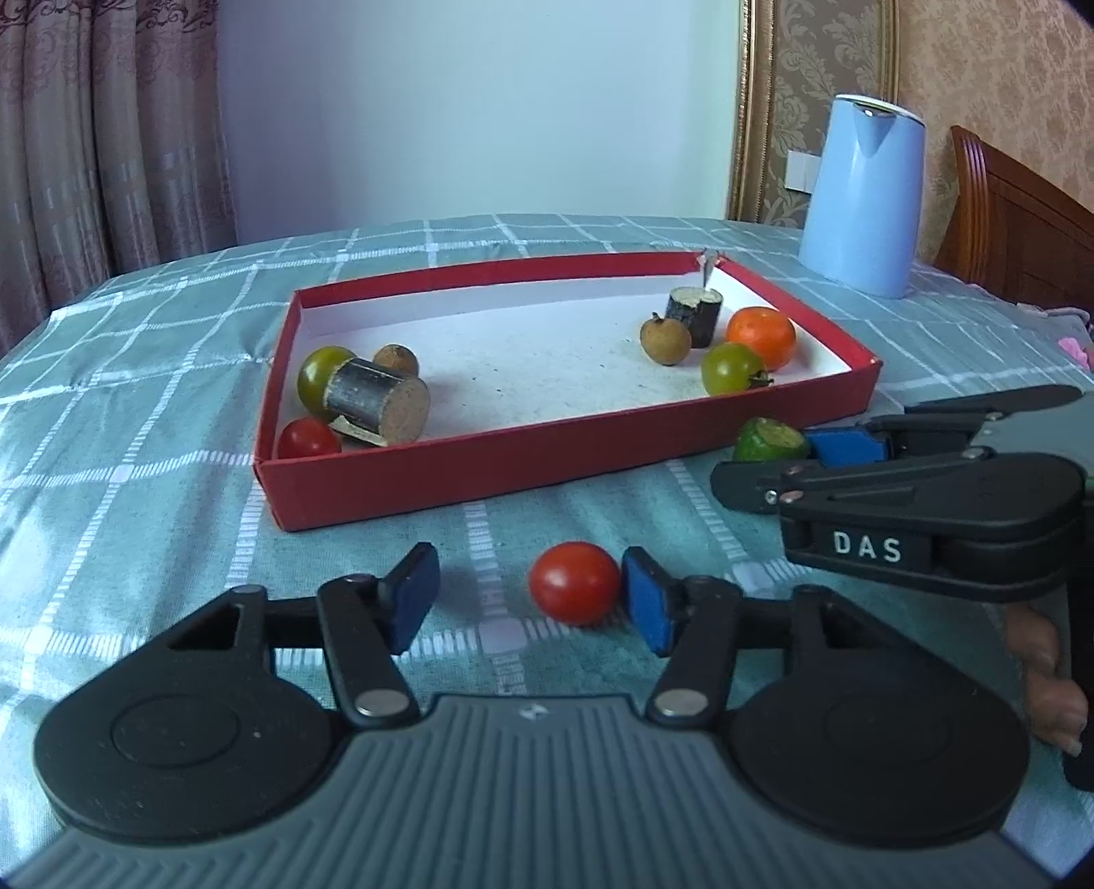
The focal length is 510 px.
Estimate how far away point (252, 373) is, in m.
0.27
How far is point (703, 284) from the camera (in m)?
0.39
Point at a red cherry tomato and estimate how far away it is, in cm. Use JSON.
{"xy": [575, 578], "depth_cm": 14.1}
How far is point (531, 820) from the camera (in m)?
0.04
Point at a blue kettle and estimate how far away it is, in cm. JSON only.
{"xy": [860, 232], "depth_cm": 45.0}
